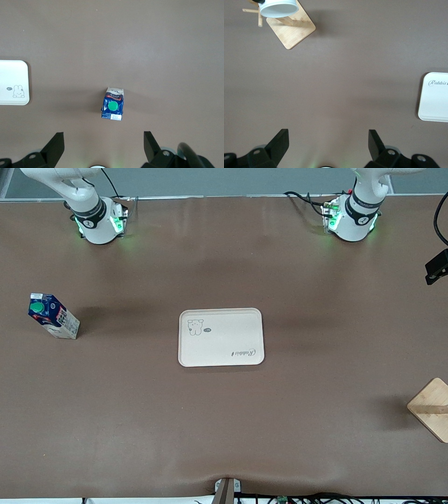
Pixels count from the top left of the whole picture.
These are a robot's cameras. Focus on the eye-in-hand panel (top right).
[request] Give the along-axis distance from the fingertip plane to the cup at [278, 7]. Answer in centimeters. No need to be exact. Number only.
[reply] 18
[request] In the image seen by the wrist camera, must the arm shift upward or downward to aim at the cup at [278, 7]?
[reply] up
[request] L/R offset to the cup at [278, 7] from the tips (centimeters)? No need to be exact.
[reply] left 13
